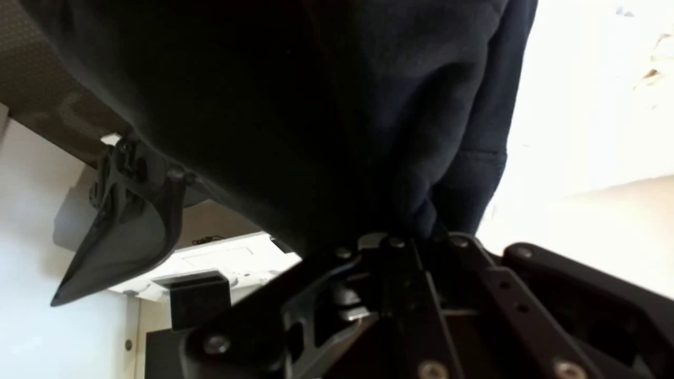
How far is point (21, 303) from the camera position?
64.01 inches

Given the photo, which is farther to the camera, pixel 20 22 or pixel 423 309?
pixel 20 22

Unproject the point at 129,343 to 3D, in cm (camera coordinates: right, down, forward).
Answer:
(-120.1, 87.7, 221.6)

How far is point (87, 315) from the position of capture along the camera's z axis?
194.2 centimetres

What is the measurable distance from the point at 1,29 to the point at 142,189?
90.1 cm

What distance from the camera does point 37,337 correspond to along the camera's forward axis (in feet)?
5.51

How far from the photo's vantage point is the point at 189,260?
72.06 inches

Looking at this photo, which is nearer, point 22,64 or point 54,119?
point 22,64

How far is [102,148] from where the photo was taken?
7.014ft

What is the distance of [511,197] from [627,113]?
63.9cm

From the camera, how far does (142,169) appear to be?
4.156ft

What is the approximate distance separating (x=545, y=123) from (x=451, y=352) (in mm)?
1418

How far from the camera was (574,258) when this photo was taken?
1961mm

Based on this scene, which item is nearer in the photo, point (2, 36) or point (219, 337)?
point (219, 337)

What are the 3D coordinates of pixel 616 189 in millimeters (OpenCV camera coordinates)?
(1463, -4, 2039)

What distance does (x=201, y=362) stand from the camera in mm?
79

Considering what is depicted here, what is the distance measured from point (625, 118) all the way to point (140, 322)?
8.713ft
